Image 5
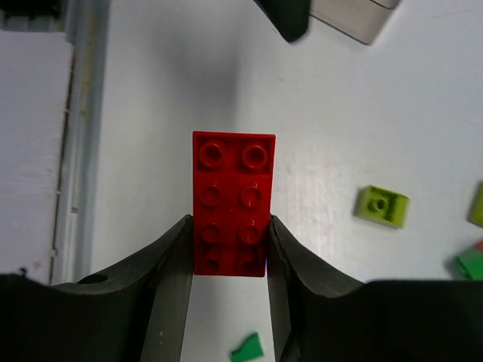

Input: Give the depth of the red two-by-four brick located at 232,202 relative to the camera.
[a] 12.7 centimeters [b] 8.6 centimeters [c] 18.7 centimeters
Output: a
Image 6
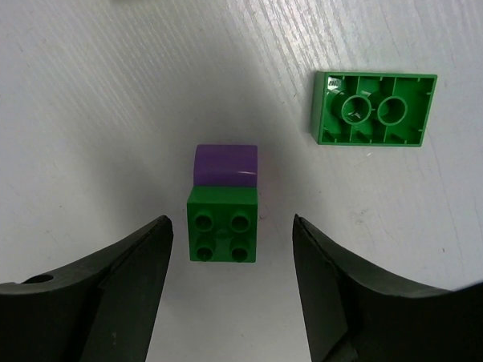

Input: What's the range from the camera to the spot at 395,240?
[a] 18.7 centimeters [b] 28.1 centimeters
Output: a
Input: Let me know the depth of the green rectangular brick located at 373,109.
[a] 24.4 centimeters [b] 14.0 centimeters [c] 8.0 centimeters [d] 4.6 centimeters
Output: b
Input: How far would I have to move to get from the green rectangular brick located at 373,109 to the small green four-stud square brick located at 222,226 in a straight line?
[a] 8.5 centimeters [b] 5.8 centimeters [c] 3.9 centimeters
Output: a
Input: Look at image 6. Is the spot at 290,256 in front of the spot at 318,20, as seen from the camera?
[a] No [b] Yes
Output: a
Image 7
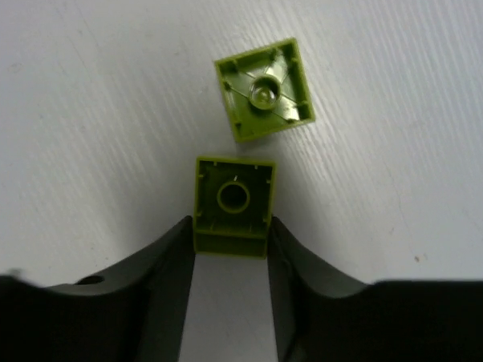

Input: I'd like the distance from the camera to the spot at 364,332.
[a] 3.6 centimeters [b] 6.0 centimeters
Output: a
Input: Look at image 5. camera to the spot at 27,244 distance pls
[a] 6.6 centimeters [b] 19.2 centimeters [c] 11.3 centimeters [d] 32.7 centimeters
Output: d
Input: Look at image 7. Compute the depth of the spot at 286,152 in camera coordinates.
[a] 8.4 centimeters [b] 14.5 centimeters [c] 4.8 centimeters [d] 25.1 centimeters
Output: b
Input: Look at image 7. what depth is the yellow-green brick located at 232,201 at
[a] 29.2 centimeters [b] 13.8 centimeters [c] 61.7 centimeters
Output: b
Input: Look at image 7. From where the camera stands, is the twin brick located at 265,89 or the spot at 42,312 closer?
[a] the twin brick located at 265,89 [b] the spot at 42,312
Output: b
